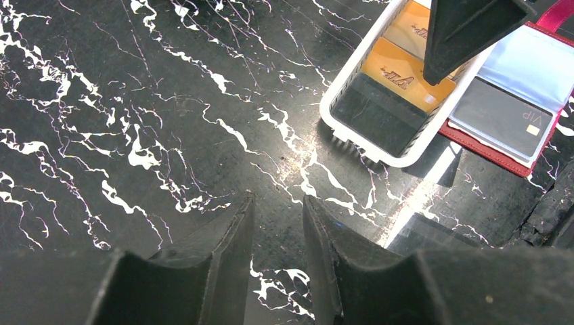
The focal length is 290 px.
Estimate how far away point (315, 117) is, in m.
0.326
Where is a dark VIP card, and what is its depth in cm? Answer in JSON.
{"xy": [501, 118], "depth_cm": 29.8}
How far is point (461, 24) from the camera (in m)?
0.208
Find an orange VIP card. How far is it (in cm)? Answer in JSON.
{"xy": [391, 66], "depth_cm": 30.8}
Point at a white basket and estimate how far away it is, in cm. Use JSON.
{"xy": [376, 154], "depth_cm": 27.4}
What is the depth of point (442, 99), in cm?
29.4
